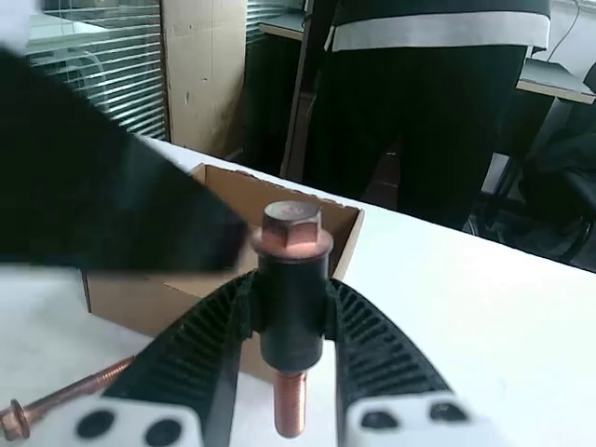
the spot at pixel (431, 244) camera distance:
43.0 centimeters.
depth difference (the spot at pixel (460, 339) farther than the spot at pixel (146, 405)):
24.3 centimeters.
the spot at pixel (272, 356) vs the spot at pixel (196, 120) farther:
The spot at pixel (196, 120).
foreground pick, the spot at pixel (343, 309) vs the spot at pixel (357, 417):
The spot at pixel (357, 417).
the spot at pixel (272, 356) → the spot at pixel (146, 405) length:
6.0 centimeters.
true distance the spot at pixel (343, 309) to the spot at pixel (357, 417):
4.5 centimeters.
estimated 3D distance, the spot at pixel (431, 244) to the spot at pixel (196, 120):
116.6 centimeters.
